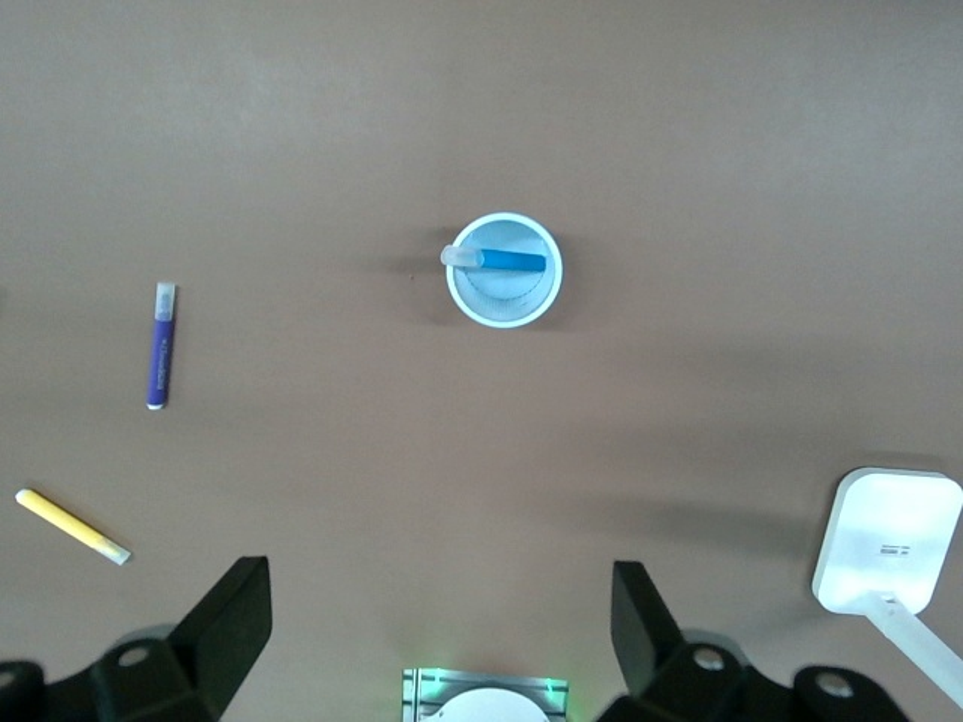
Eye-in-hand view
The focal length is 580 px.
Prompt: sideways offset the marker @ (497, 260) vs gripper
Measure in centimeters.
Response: right by 2.4

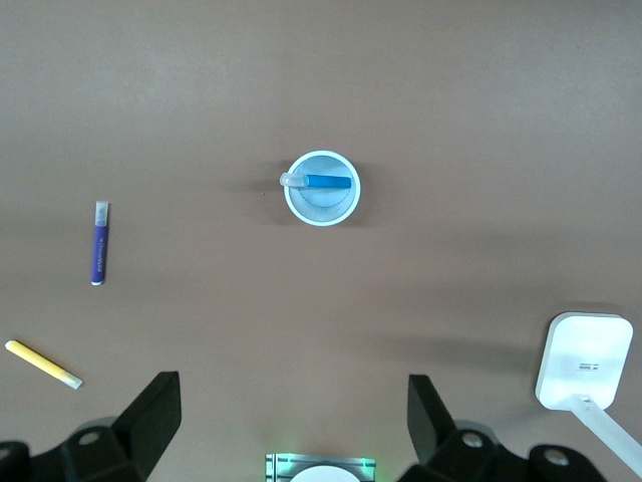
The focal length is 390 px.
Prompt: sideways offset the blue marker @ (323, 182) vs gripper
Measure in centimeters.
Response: right by 1.4

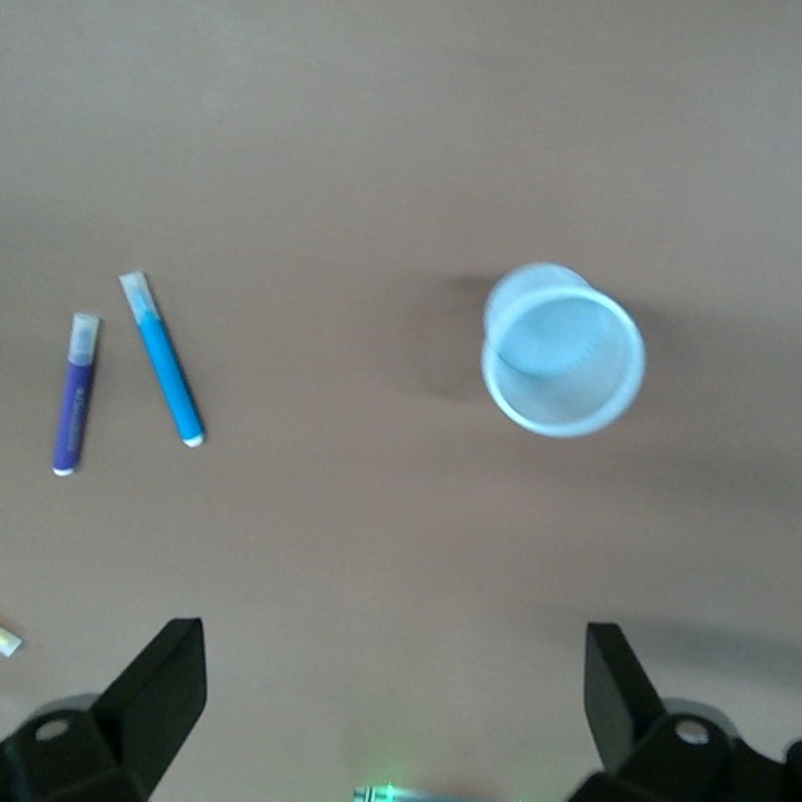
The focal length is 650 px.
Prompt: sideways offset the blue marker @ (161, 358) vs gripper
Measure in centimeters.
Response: left by 19.2

